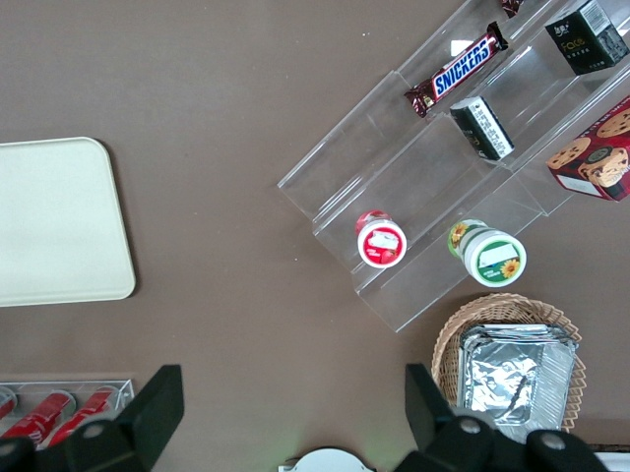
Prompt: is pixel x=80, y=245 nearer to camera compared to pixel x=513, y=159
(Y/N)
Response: N

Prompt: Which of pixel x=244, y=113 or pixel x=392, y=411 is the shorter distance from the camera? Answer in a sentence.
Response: Pixel x=244, y=113 is the nearer one.

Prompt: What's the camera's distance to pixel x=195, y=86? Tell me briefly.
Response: Approximately 55.8 cm.

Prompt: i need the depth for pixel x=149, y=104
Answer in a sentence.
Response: That's 56.7 cm.

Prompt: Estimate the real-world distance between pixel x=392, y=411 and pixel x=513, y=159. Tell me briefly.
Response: About 47.3 cm apart.

